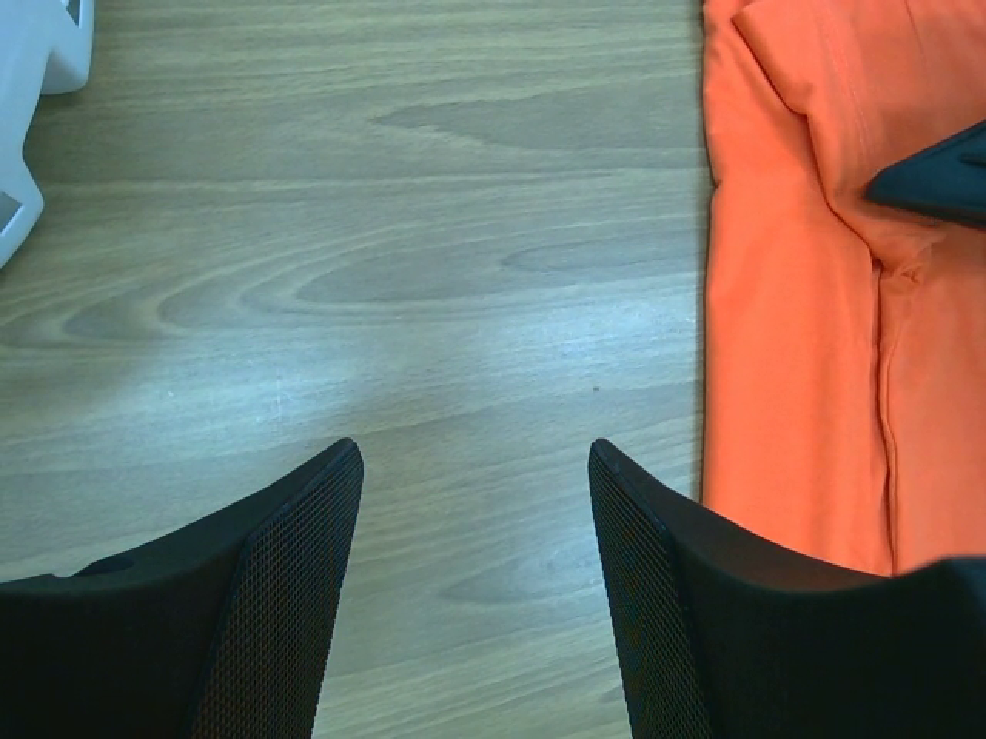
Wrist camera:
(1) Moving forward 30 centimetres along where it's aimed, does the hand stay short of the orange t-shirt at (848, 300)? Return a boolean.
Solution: False
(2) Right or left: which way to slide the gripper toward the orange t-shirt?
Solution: Right.
